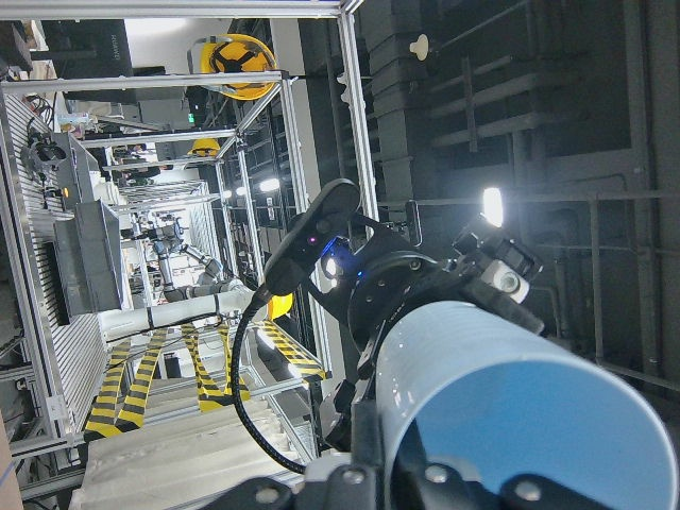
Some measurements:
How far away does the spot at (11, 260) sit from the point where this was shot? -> 1.47 m.
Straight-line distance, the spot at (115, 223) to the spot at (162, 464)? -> 1.29 m.
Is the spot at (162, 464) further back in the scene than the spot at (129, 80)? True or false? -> True.
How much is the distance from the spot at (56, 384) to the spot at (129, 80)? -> 1.01 m.
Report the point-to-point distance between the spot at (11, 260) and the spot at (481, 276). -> 1.64 m.
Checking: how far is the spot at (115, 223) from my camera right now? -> 1.93 m.
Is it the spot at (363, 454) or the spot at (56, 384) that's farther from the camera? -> The spot at (56, 384).
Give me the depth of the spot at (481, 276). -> 0.22 m.
